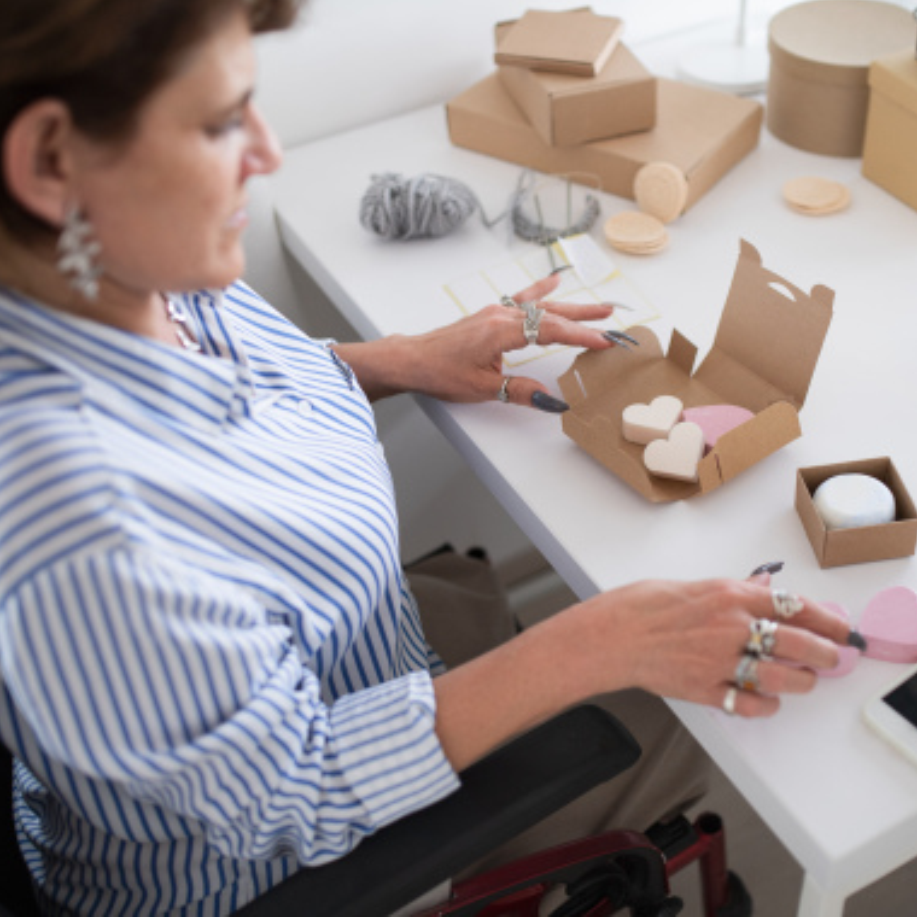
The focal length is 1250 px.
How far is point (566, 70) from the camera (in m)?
1.438
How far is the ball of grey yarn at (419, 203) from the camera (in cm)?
137.6
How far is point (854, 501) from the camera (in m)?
1.004
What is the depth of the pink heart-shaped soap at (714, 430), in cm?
112.0
